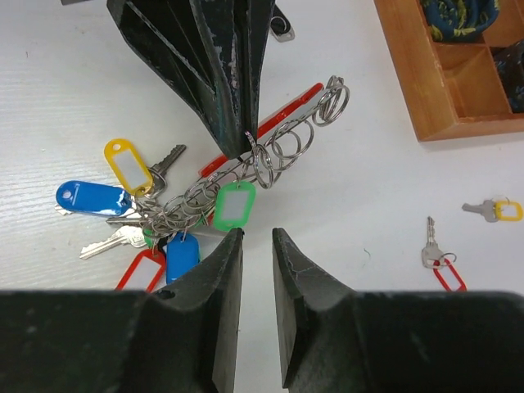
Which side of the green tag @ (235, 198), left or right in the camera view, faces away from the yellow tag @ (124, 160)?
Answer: right
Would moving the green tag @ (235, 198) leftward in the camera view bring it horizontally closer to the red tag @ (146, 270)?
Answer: yes
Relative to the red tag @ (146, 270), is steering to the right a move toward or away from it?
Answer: away from
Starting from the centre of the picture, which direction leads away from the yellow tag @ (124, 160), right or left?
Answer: right
